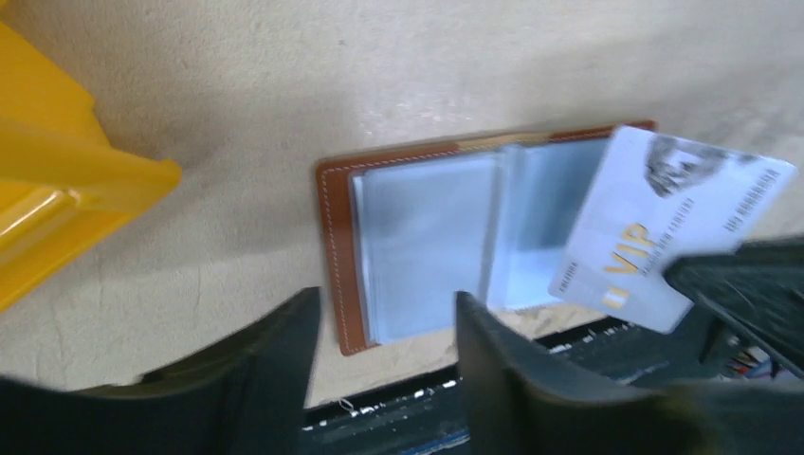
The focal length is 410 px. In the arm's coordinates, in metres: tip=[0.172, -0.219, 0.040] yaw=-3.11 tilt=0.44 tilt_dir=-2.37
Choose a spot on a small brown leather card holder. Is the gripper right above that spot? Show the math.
Small brown leather card holder: at (427, 246)
Spot straight below the gripper: (366, 254)
Offset right in the image ~ 0.028 m
Offset up in the image ~ -0.002 m
Image right, in the arm's axes = (cos(yaw), sin(yaw)) = (cos(-3.11), sin(-3.11)) = (-1.000, -0.032)
Image up, in the arm's axes = (-sin(yaw), cos(yaw)) = (0.032, -1.000)
Move = offset right * image right + offset up * image up = 0.028 * (-1.000, -0.032) + (-0.002) * (0.032, -1.000) = (-0.028, 0.001) m
New position = tip + move = (0.172, -0.219) + (-0.028, 0.001) = (0.144, -0.218) m
Length of the move = sqrt((-0.028)**2 + 0.001**2) = 0.028 m
Lined up (within 0.02 m)? 0.028 >= 0.02, so no
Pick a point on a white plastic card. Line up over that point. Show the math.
White plastic card: at (663, 222)
Spot straight below the gripper: (366, 254)
Offset right in the image ~ 0.104 m
Offset up in the image ~ 0.023 m
Image right, in the arm's axes = (cos(yaw), sin(yaw)) = (cos(-3.11), sin(-3.11)) = (-1.000, -0.032)
Image up, in the arm's axes = (-sin(yaw), cos(yaw)) = (0.032, -1.000)
Move = offset right * image right + offset up * image up = 0.104 * (-1.000, -0.032) + 0.023 * (0.032, -1.000) = (-0.103, -0.026) m
New position = tip + move = (0.172, -0.219) + (-0.103, -0.026) = (0.069, -0.245) m
Length of the move = sqrt((-0.103)**2 + (-0.026)**2) = 0.106 m
Already lined up (within 0.02 m)? 0.106 >= 0.02, so no
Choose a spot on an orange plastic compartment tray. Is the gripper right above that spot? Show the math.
Orange plastic compartment tray: at (67, 179)
Spot straight below the gripper: (366, 254)
Offset right in the image ~ -0.070 m
Offset up in the image ~ 0.064 m
Image right, in the arm's axes = (cos(yaw), sin(yaw)) = (cos(-3.11), sin(-3.11)) = (-1.000, -0.032)
Image up, in the arm's axes = (-sin(yaw), cos(yaw)) = (0.032, -1.000)
Move = offset right * image right + offset up * image up = -0.070 * (-1.000, -0.032) + 0.064 * (0.032, -1.000) = (0.072, -0.062) m
New position = tip + move = (0.172, -0.219) + (0.072, -0.062) = (0.244, -0.281) m
Length of the move = sqrt(0.072**2 + (-0.062)**2) = 0.095 m
Lined up (within 0.02 m)? 0.095 >= 0.02, so no
